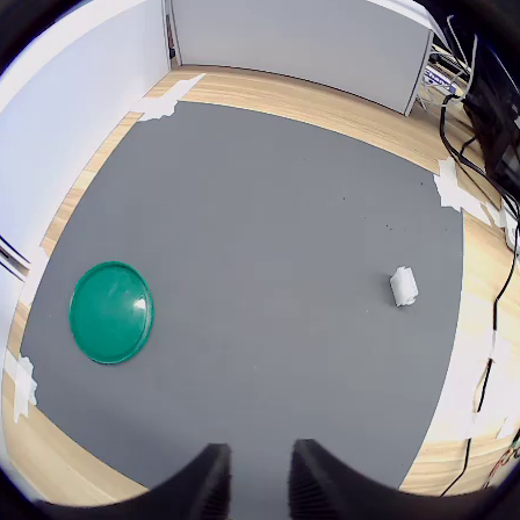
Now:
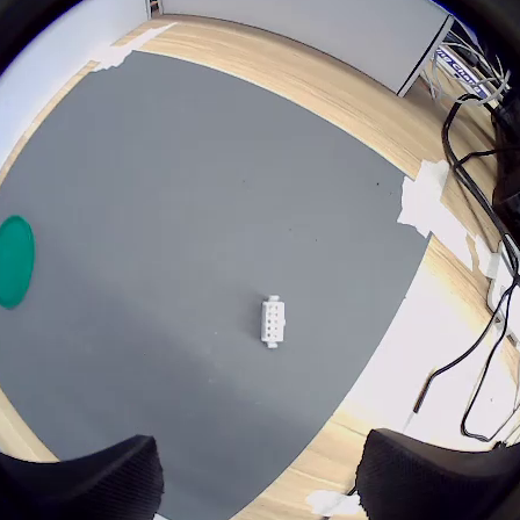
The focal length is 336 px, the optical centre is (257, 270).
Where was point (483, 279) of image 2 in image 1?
[499, 230]
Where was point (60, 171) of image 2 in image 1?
[155, 213]
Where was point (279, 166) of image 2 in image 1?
[359, 184]
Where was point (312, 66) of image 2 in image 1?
[341, 104]
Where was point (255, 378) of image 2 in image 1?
[401, 336]
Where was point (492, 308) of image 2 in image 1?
[512, 247]
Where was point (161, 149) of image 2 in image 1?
[264, 183]
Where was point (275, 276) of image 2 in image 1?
[389, 259]
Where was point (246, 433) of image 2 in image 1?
[406, 384]
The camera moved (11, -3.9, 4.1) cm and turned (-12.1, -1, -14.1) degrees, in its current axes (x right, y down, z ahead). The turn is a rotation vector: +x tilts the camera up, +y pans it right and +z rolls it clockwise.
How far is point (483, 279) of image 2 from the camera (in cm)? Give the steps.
In image 1: (499, 230)
Lens distortion: too large to triangulate
Depth by eye ≈ 22.1 cm
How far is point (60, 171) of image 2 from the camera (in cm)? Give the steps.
In image 1: (155, 213)
Lens distortion: too large to triangulate
Depth by eye ≈ 22.0 cm
